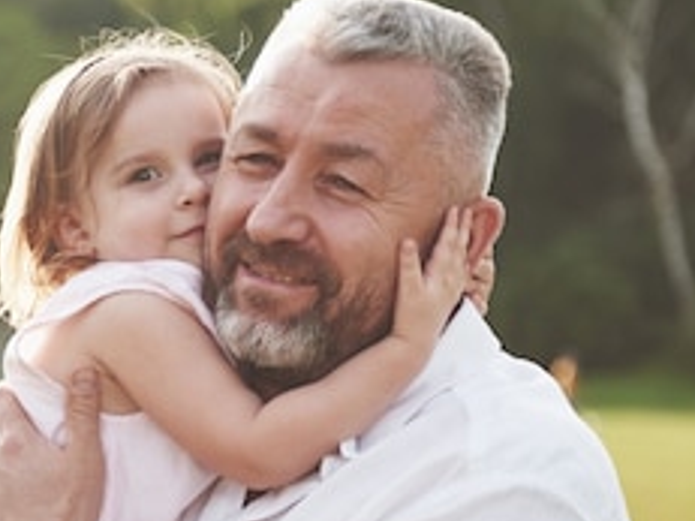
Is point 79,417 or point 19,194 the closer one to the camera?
point 79,417

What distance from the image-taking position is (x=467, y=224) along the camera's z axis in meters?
2.49

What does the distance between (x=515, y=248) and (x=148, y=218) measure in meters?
39.9

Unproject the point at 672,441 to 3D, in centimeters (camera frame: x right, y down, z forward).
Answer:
(489, 275, 2384)

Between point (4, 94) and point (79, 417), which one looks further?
point (4, 94)

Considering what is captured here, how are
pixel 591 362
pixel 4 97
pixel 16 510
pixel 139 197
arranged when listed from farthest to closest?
pixel 4 97 → pixel 591 362 → pixel 139 197 → pixel 16 510

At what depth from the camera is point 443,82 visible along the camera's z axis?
96.3 inches

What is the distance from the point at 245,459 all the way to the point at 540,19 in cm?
3778

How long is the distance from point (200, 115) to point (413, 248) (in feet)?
2.41

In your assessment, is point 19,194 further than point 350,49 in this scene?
Yes

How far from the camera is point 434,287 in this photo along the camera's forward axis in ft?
7.71

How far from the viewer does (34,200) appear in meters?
3.06

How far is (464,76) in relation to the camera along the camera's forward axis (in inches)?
97.2

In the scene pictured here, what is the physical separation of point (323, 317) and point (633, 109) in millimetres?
38445

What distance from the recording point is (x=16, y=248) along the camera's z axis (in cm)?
312

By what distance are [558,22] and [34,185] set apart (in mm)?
37526

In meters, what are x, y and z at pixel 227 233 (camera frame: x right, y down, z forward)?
(-0.20, -0.04, 2.52)

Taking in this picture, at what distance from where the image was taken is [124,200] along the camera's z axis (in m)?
2.91

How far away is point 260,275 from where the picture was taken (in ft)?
7.98

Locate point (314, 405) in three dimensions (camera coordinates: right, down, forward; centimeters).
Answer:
(-5, 21, 223)

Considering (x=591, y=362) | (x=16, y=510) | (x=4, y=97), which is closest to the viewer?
(x=16, y=510)

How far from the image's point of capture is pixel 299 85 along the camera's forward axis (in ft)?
7.97

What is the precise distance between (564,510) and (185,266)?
38.8 inches
